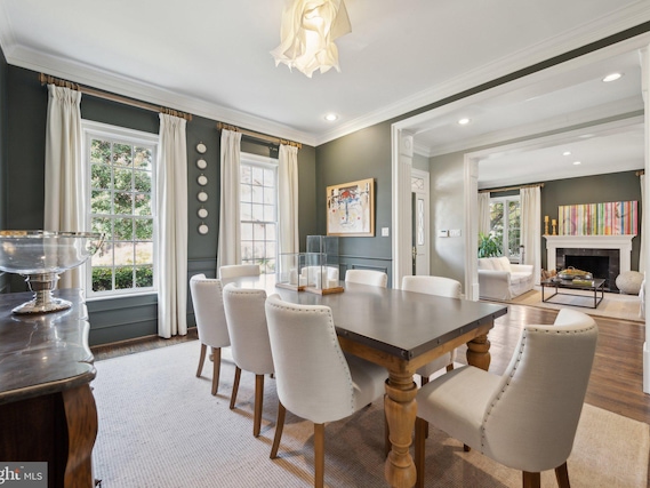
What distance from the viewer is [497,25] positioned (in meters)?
2.33

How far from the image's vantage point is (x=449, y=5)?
2142 mm

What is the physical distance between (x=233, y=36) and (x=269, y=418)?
295cm

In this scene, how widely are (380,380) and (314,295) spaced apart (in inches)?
31.0

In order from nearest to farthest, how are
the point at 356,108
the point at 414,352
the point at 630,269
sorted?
the point at 414,352 < the point at 356,108 < the point at 630,269

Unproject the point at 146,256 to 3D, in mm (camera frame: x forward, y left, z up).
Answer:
(3645, 2115, -151)

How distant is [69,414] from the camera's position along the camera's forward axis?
676 millimetres

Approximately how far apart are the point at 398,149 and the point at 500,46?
147 cm

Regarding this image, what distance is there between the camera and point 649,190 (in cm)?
217

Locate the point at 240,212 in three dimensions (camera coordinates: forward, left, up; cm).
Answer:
(420, 116, 44)

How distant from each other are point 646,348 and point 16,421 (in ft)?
11.4

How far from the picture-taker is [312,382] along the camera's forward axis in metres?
1.35

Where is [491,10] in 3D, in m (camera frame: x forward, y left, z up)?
(2.18, -1.23, 1.71)

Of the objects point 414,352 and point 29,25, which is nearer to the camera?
point 414,352

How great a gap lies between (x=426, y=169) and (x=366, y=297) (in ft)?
14.0

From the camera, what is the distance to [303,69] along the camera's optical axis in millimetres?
2003

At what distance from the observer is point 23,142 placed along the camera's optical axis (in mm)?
2854

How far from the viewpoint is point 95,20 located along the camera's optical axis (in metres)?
2.37

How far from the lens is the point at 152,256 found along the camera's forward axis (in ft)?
12.0

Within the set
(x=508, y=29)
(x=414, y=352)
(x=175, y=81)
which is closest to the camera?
(x=414, y=352)

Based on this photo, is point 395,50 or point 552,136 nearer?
point 395,50

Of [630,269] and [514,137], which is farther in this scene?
[630,269]

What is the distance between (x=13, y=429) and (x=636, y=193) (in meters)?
9.39
